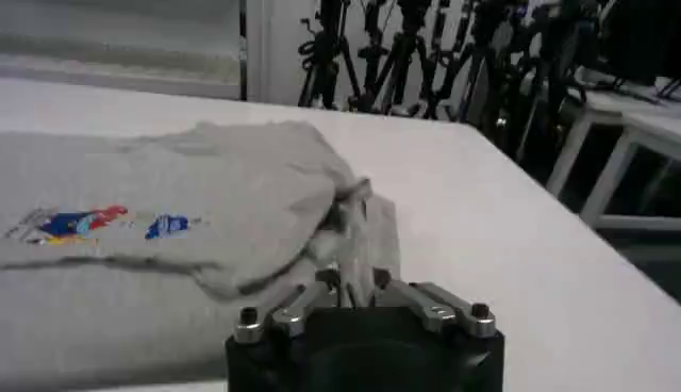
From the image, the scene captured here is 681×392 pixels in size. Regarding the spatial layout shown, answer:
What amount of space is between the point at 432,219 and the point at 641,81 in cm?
129.6

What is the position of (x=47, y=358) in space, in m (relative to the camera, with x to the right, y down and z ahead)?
(-0.162, 0.084, 0.190)

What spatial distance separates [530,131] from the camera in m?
1.29

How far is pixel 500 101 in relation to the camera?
49.52 inches

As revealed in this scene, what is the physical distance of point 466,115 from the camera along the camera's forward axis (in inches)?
50.65

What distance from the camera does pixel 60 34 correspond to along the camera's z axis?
1.21m

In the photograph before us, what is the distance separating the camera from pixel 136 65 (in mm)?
1229

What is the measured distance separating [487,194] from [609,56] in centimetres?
124.5

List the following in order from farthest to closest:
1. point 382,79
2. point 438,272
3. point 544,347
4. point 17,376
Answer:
point 382,79, point 438,272, point 544,347, point 17,376

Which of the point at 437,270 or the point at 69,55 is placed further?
the point at 69,55

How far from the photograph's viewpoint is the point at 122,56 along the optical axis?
4.120 feet

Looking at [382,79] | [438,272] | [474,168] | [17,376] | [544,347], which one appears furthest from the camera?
[382,79]

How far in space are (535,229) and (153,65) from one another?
4.278 feet

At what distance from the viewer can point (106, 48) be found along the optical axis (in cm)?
124.2

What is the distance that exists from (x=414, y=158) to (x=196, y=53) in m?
1.06

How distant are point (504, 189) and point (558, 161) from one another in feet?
3.14

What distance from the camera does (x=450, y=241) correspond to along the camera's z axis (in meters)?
0.40

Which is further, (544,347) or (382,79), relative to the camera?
(382,79)

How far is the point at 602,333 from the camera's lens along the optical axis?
294 mm

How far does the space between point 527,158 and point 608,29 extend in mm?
569

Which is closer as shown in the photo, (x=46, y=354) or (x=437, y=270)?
(x=46, y=354)

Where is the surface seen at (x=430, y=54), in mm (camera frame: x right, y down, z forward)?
(312, -537, 1277)

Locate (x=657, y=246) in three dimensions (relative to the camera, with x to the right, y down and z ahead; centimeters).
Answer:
(141.7, 19.8, 158.2)
